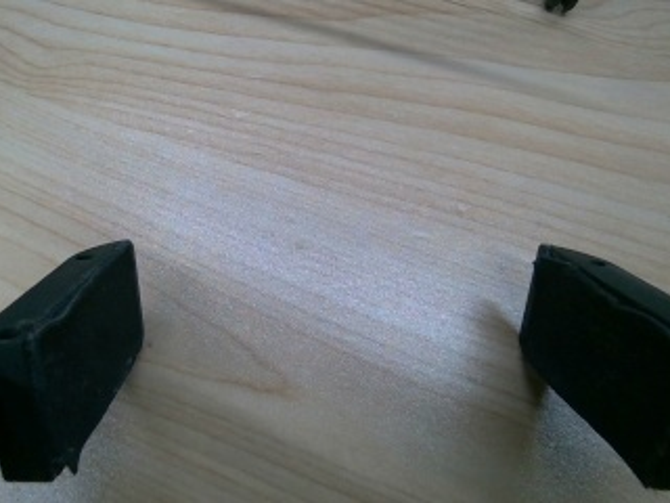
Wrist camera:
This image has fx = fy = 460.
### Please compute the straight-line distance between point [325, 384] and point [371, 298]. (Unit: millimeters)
22

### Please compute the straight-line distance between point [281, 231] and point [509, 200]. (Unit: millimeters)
59

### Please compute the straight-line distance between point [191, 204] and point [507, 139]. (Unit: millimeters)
87

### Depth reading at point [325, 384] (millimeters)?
96

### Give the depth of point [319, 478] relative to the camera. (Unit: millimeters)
88

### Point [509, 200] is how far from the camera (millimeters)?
121

